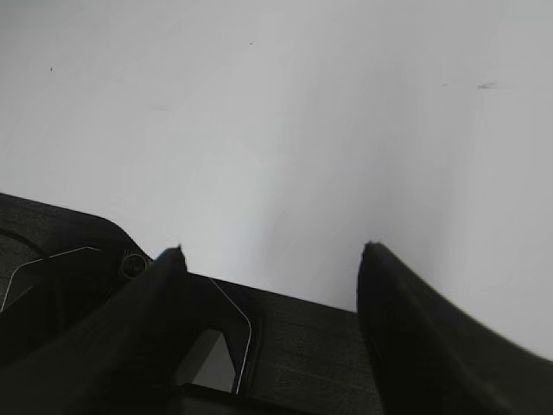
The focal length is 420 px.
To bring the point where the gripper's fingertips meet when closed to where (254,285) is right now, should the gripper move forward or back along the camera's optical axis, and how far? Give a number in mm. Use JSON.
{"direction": "forward", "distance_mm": 176}

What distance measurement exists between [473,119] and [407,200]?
7.6 centimetres

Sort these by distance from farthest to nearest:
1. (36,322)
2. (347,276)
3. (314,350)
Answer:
1. (314,350)
2. (36,322)
3. (347,276)

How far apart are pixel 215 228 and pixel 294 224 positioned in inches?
2.21

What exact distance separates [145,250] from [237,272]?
6.7cm

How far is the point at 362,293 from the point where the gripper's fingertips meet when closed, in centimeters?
2.5

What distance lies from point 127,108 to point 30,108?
0.071 metres

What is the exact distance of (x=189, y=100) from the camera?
12.29 inches

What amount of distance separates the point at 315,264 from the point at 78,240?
34.09 inches

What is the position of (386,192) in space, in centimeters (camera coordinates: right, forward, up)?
(7.7, 30.3, 0.0)

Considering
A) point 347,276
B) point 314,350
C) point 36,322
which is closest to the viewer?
point 347,276

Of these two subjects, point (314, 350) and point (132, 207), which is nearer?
point (132, 207)

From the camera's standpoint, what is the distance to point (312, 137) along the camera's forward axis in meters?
0.308

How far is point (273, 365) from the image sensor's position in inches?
39.86

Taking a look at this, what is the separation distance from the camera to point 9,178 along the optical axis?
0.308 meters

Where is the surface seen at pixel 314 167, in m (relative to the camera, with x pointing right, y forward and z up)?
(0.026, 0.306, 0.018)

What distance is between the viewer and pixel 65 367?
0.066 meters

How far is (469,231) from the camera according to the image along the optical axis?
29.9cm

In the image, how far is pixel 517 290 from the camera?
0.965 ft

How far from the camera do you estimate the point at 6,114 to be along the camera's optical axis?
31.3 cm

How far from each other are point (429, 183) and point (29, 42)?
312mm

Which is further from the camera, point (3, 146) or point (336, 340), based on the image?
point (336, 340)

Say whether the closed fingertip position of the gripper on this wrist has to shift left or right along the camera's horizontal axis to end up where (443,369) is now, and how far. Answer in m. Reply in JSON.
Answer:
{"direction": "right", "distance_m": 0.028}

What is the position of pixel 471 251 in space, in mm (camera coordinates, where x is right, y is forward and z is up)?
(134, 297, -41)

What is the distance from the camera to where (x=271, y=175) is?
1.002 ft

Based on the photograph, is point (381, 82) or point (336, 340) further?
point (336, 340)

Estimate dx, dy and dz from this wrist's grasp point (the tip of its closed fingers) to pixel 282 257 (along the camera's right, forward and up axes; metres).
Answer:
(0.004, 0.177, -0.021)
